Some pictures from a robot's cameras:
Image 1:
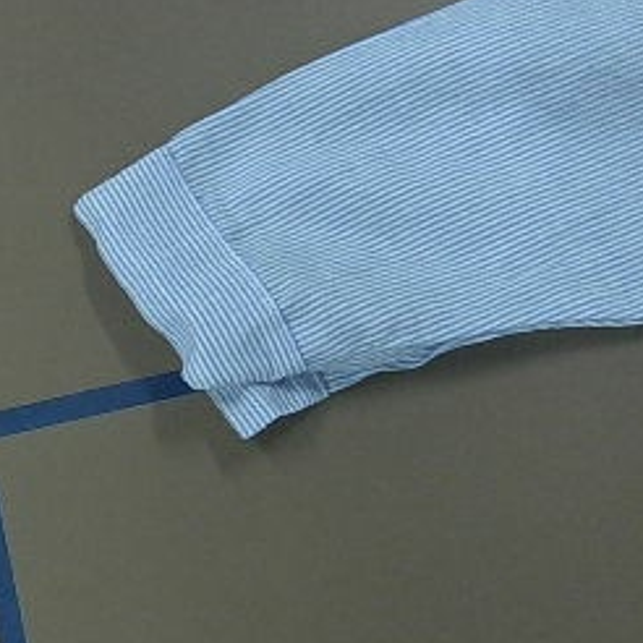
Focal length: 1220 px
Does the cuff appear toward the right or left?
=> left
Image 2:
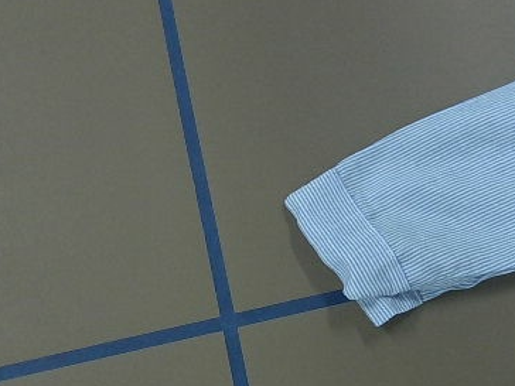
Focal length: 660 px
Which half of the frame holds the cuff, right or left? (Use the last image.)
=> right
